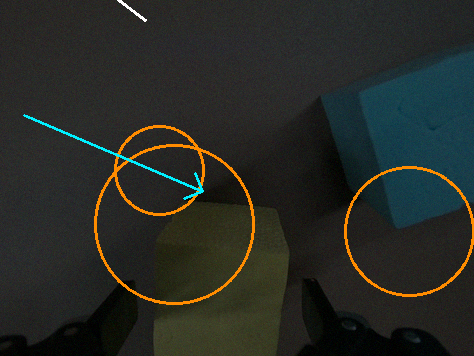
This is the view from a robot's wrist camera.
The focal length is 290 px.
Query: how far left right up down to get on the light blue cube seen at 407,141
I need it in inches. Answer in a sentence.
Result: To line the gripper up with the light blue cube seen at 407,141, it should move 2.9 inches to the right and 3.2 inches up.
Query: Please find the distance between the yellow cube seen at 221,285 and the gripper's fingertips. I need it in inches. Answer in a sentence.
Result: The gap from the gripper tips to the yellow cube seen at 221,285 is around 1.6 inches.
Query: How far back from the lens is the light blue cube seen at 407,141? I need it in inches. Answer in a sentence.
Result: The light blue cube seen at 407,141 is at a depth of 4.2 inches.
